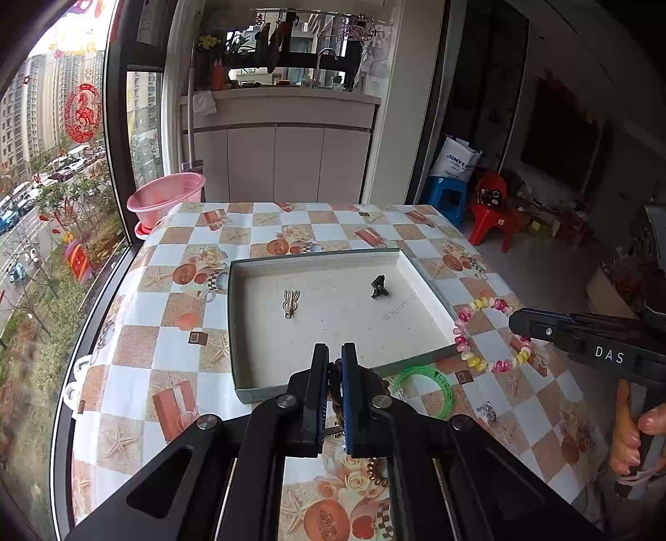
Input: how far away is pixel column 398, row 340 from the camera in this shot
Say it as you would aloud.
Output: Three hundred twenty-nine millimetres.
Input: i need the depth for pixel column 292, row 137
Say it as you would aloud.
Output: One thousand three hundred sixteen millimetres.
Input: Depth-wise, which is further back, pixel column 383, row 462 or pixel column 512, row 278?
Output: Pixel column 512, row 278.
Input: Between pixel column 551, row 344 and pixel column 398, row 340, how far is it? Say it as you would aloud.
Output: Three hundred fourteen millimetres.
Input: please estimate depth for pixel column 209, row 237
Say it as you would aloud.
Output: Four hundred fifty-one millimetres.
Input: Does pixel column 551, row 344 lie beyond 780 millimetres of the camera? Return a boolean.
Output: False
Input: Please determine how far apart pixel column 209, row 237 and pixel column 423, row 196 are. Say it as you would aloud.
Output: One thousand five hundred ninety-five millimetres.
